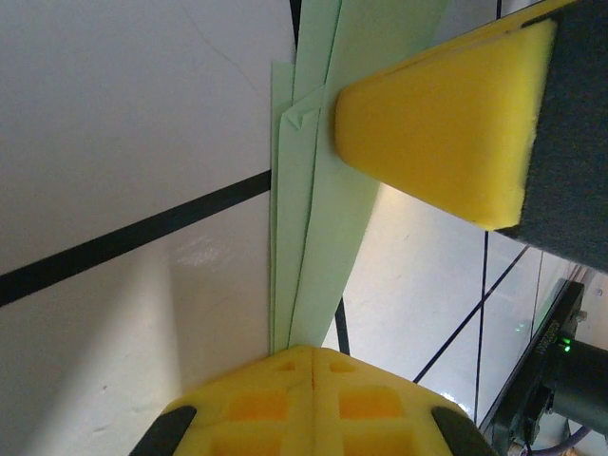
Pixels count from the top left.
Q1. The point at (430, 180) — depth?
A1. Approx. 7.0 centimetres.

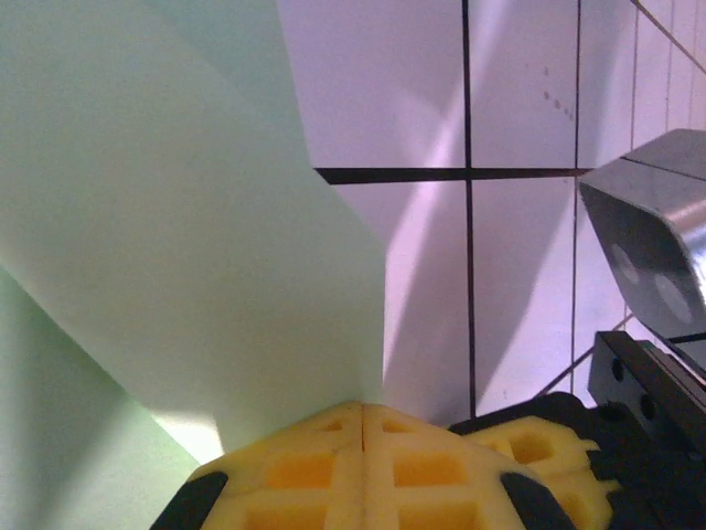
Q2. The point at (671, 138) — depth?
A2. Approx. 9.0 centimetres.

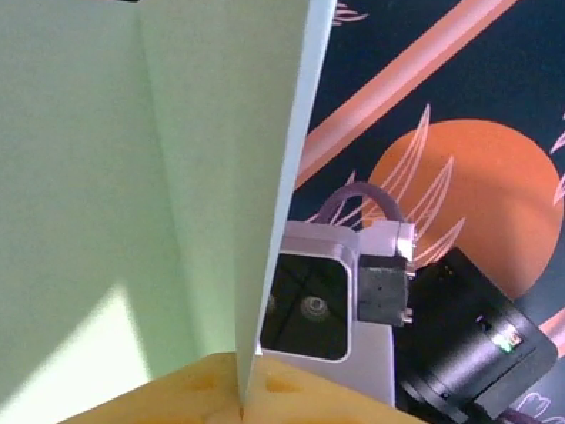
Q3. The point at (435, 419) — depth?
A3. Approx. 27.1 centimetres.

